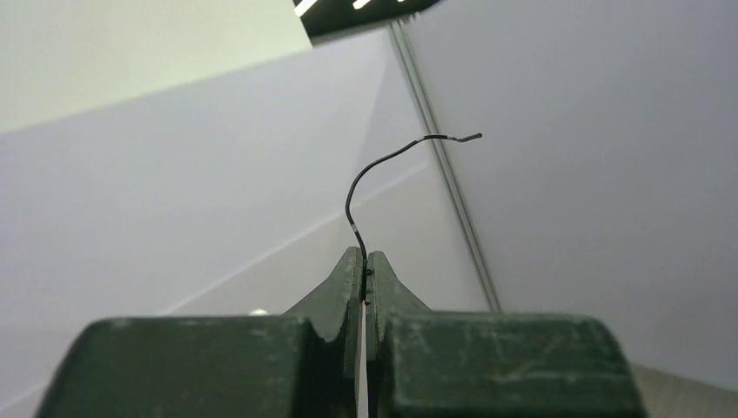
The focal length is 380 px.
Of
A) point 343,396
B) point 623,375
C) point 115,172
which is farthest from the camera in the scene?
point 115,172

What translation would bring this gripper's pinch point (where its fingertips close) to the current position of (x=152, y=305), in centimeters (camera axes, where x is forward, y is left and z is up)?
(48.8, 36.7, -14.2)

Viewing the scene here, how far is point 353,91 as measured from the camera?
0.892m

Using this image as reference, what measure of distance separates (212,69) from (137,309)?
0.464 meters

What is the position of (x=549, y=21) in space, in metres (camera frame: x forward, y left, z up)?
(0.708, -0.344, 0.361)

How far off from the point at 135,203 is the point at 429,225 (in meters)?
0.681

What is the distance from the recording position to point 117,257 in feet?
2.008

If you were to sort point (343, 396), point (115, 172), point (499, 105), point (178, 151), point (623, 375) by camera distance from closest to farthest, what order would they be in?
point (623, 375) < point (343, 396) < point (115, 172) < point (178, 151) < point (499, 105)

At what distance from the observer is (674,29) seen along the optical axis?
585mm

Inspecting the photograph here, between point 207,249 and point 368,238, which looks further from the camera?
point 368,238

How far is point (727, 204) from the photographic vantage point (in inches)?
24.71

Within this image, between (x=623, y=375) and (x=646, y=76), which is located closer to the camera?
(x=623, y=375)

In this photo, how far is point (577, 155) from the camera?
0.776 meters

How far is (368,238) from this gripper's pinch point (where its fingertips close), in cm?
75.1

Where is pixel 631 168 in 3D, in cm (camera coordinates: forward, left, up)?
(71.1, -50.1, 8.2)

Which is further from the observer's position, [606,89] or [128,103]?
[606,89]

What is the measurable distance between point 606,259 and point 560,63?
0.434 metres

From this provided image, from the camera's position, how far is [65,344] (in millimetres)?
572

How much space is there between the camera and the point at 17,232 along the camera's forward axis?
544 millimetres

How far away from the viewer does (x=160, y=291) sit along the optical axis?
646 mm

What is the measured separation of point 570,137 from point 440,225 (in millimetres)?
398

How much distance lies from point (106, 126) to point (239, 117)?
22.1cm

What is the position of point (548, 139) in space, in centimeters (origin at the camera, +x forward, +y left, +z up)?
(80.7, -38.8, 15.4)

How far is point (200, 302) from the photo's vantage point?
2.238 feet

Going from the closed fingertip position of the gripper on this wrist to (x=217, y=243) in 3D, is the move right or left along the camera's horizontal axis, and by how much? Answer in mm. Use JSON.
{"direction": "left", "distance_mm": 281}

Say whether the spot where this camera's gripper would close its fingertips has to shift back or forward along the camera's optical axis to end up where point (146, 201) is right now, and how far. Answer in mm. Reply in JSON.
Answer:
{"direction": "forward", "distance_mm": 490}

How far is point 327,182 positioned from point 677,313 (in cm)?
78.0
